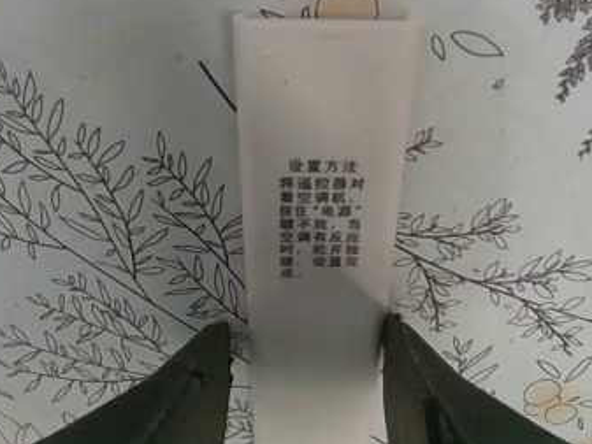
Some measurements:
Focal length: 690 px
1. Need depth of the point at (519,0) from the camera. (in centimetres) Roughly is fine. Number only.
11
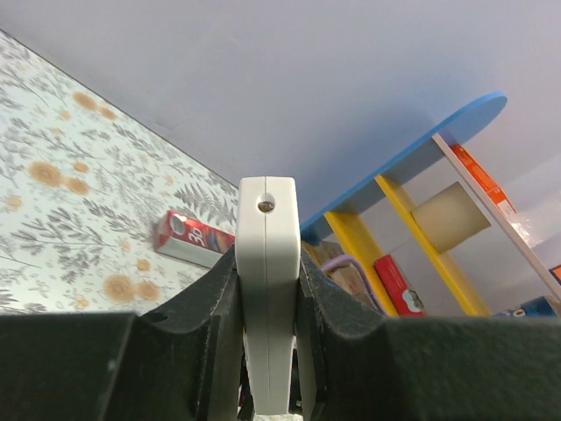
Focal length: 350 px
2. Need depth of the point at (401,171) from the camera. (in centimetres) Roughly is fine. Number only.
72
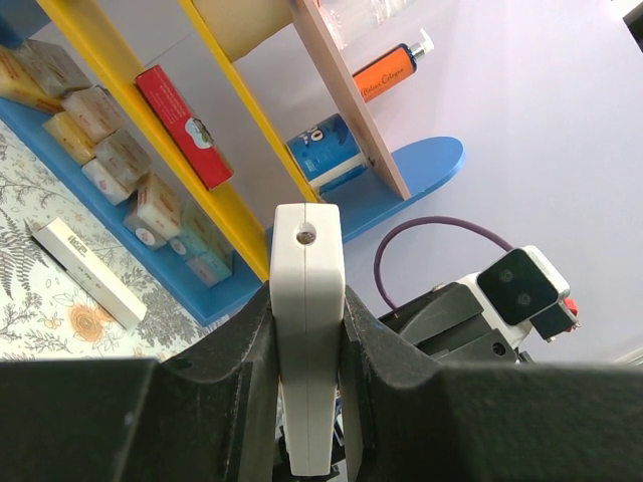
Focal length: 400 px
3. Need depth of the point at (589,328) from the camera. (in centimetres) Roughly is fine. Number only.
79
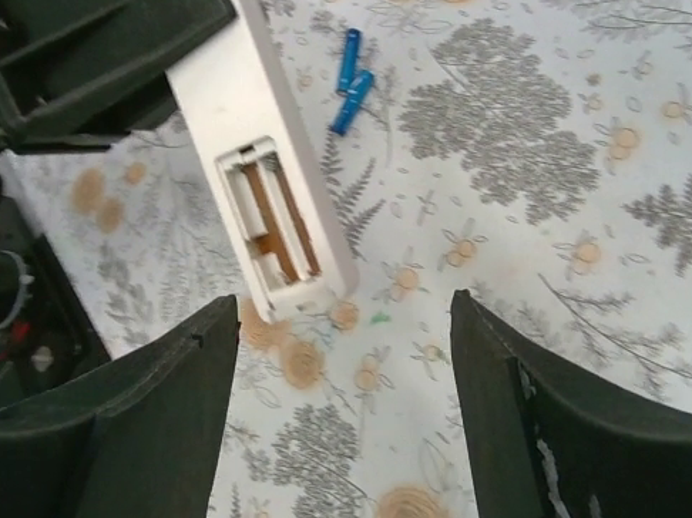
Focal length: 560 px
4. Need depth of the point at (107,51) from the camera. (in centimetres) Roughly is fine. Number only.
19
